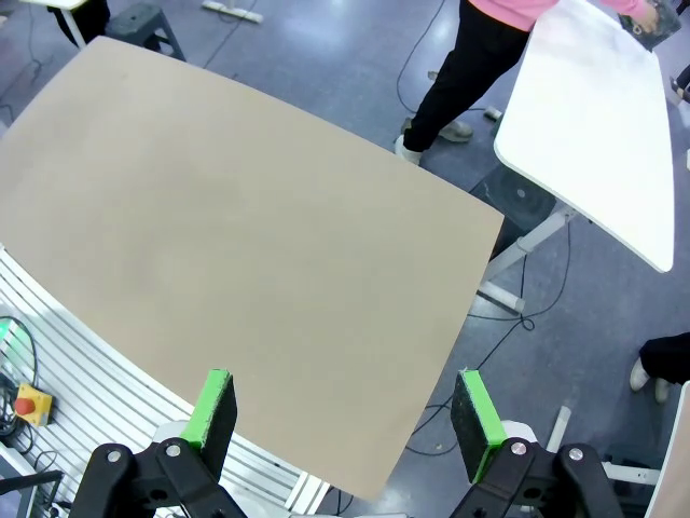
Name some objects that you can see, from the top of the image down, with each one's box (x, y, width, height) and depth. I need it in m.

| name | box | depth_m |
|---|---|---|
| white table | [480, 0, 194, 311] | 0.894 |
| gray plastic stool | [106, 3, 79, 59] | 1.497 |
| gray plastic stool | [470, 164, 86, 94] | 1.310 |
| white table | [0, 245, 330, 273] | 0.682 |

